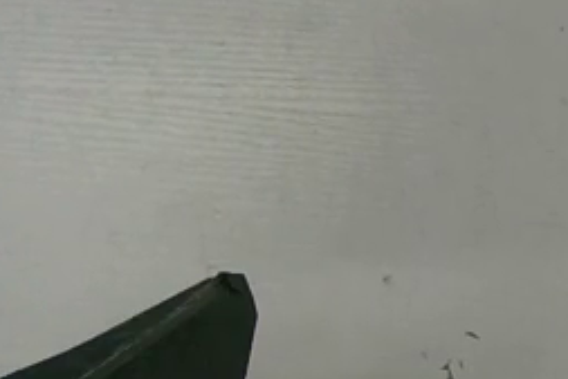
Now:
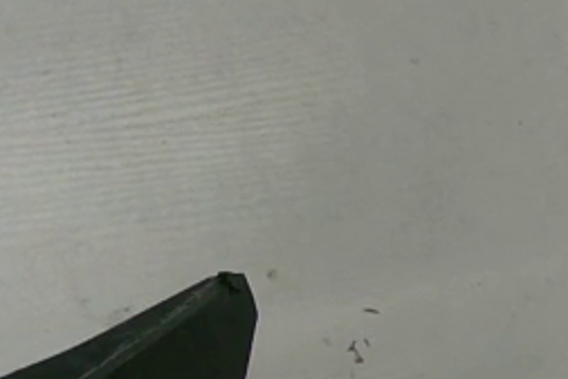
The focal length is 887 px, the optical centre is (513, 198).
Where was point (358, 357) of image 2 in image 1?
[449, 377]
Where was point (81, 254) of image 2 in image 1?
[217, 222]
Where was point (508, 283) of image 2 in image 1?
out of view
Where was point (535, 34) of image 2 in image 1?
out of view
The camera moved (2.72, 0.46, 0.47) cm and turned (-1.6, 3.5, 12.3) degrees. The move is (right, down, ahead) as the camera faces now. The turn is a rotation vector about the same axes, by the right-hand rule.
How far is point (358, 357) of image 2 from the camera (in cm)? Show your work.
Match in image 1: (449, 377)
Lens distortion: small
Without the rotation = (449, 377) rotated by (1.6, -3.5, -12.3) degrees = (432, 368)
Parallax in x = 432 - 358 = 74 px
Pixels from centre = 432 - 513 = -81 px
Depth = (focal length * move right - pixels from centre * move ahead) / parallax = (887 * 2.72 - (-81) * 0.47) / 74 = (2412.64 - (-38.07)) / 74 = 2450.71 / 74 = 33.1 cm
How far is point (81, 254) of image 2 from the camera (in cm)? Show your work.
Match in image 1: (217, 222)
Lens distortion: small
Without the rotation = (217, 222) rotated by (1.6, -3.5, -12.3) degrees = (166, 267)
Parallax in x = 166 - 81 = 85 px
Pixels from centre = 166 - 513 = -347 px
Depth = (focal length * move right - pixels from centre * move ahead) / parallax = (887 * 2.72 - (-347) * 0.47) / 85 = (2412.64 - (-163.09)) / 85 = 2575.73 / 85 = 30.3 cm
